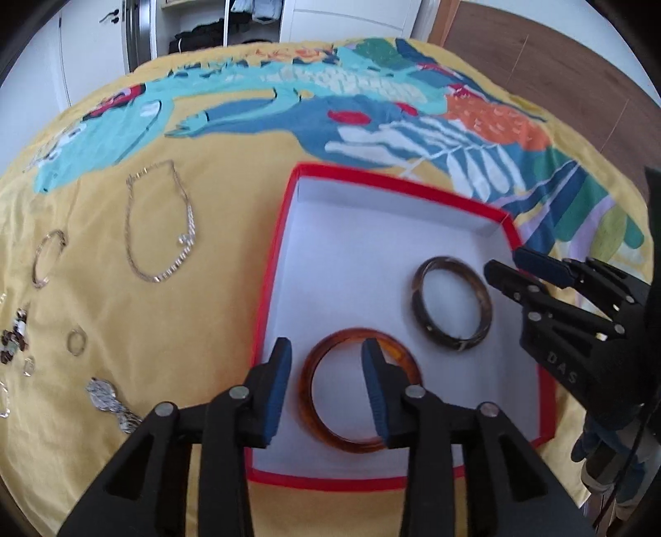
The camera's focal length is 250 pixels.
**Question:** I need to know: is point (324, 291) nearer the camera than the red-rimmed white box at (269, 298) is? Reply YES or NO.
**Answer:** NO

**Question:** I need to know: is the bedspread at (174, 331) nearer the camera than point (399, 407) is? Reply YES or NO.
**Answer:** NO

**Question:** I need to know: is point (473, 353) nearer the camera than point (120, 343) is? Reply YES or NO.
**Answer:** NO

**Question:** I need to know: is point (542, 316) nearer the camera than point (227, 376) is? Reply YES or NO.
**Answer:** YES

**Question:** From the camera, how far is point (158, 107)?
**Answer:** 299 mm from the camera.

